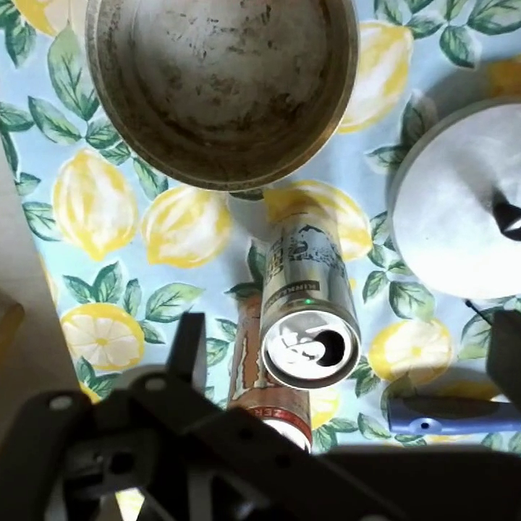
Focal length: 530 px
<question>Can I get the width of the upright silver metal can at (310, 289)? Report lengths in inches. Leave out the unit.</question>
<answer>2.0</answer>
<question>Distance of the lemon-print-covered table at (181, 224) from the lens? Report lengths in inches. Leave out the unit.</question>
<answer>16.8</answer>
<question>Need the closer of the reddish-brown can at (248, 380) and the upright silver metal can at (310, 289) to the camera.</question>
<answer>upright silver metal can</answer>
<question>Now find how far the upright silver metal can at (310, 289) is from the lemon-print-covered table. Report lengths in inches. Leave out the unit.</question>
<answer>6.6</answer>
